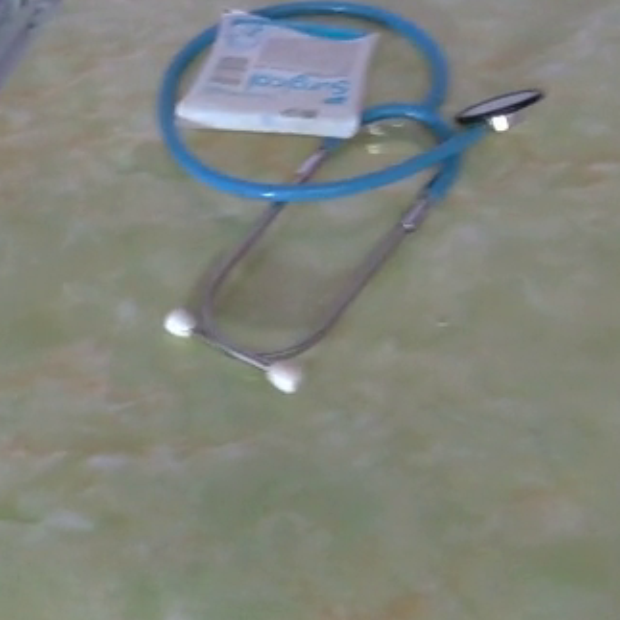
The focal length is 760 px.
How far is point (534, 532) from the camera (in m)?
0.264
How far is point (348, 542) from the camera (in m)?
0.266
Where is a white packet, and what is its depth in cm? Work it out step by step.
Location: (279, 75)
Endpoints: (201, 66), (364, 93)
Size in the image = √((364 − 201)² + (93 − 66)²) = 165 px
Actual size ≈ 9.5 cm
Distance from the camera = focal length × actual size / size in the image = 760 × 9.5 / 165 = 43.8 cm
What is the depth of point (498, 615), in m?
0.247
